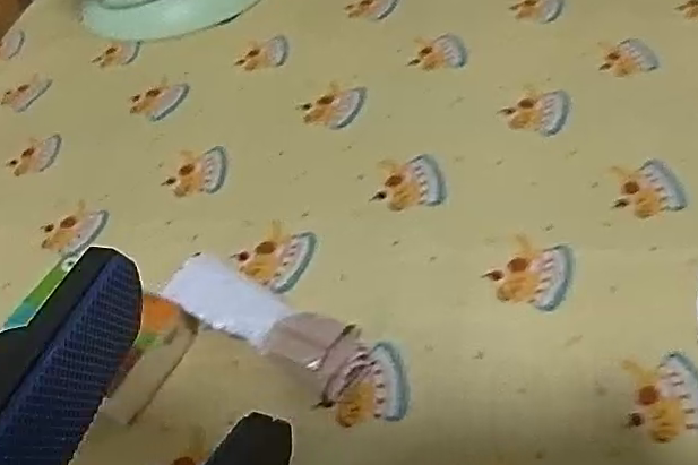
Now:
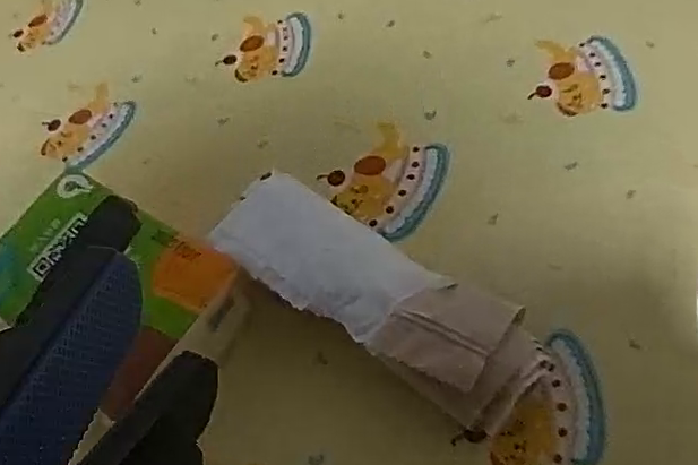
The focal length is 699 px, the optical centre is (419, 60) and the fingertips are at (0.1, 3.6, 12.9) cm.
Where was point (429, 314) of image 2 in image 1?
[296, 328]
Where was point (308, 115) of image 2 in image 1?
[224, 217]
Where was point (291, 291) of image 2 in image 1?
[213, 320]
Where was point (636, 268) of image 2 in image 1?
[432, 303]
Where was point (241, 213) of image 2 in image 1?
[181, 277]
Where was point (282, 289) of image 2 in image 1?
[207, 319]
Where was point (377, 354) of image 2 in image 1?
[266, 353]
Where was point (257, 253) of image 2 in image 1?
[191, 300]
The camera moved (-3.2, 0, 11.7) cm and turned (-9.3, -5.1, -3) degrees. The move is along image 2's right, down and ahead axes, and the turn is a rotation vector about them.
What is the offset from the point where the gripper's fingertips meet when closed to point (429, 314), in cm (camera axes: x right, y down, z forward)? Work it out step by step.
Match in image 1: (296, 328)
Lens distortion: too large to triangulate
Depth: about 15.6 cm
Right of the camera: about 0.2 cm
Down from the camera: about 5.9 cm
From the fingertips = (right, down, depth) - fingertips = (0.2, 5.9, 15.6) - (0.1, 3.6, 12.9) = (0.1, 2.3, 2.7) cm
Would the fingertips close on that exact spot? no
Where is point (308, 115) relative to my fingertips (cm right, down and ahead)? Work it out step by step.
Match in image 1: (224, 217)
Lens distortion: too large to triangulate
Depth: about 23.6 cm
Right of the camera = (x - centre x) * depth / focal length = (308 - 419) * 23.6 / 699 = -3.7 cm
Down from the camera = (y - centre y) * depth / focal length = (115 - 60) * 23.6 / 699 = 1.9 cm
From the fingertips = (right, down, depth) - fingertips = (-3.7, 1.9, 23.6) - (0.1, 3.6, 12.9) = (-3.8, -1.7, 10.7) cm
Would the fingertips close on that exact spot? no
